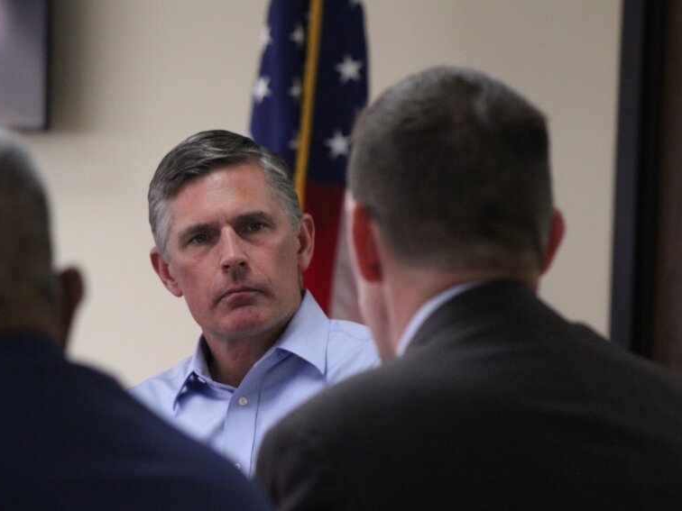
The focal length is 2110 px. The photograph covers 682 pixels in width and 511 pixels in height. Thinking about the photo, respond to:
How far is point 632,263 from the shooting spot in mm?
6165

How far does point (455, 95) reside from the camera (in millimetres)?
2305

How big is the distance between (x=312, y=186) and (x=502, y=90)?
152 inches

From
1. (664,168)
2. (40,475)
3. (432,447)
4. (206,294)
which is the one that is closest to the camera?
(40,475)

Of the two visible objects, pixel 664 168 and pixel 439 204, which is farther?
pixel 664 168

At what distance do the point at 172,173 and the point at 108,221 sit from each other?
140 inches

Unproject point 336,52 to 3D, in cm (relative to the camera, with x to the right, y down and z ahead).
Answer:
(-1, -61, 634)

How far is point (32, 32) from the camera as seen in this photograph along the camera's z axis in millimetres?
8142

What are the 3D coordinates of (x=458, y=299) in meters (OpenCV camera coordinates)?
(0.13, 0.05, 2.25)

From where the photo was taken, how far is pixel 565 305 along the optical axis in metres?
6.45

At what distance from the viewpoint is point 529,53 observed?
651 cm

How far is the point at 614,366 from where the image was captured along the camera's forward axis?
224cm

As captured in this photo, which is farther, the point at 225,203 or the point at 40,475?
the point at 225,203

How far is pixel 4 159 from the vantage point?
1.87 metres

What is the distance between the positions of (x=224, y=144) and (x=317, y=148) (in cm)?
163

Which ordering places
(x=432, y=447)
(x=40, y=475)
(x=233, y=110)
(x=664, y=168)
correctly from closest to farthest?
1. (x=40, y=475)
2. (x=432, y=447)
3. (x=664, y=168)
4. (x=233, y=110)

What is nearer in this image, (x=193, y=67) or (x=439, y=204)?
(x=439, y=204)

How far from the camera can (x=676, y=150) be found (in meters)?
6.08

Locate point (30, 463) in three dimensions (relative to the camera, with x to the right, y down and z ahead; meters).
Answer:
(-0.25, 0.17, 1.70)

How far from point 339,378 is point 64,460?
8.75ft

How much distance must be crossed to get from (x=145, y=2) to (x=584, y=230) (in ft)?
7.71

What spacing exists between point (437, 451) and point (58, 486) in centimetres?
46

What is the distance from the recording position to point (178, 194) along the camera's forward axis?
4.57 metres
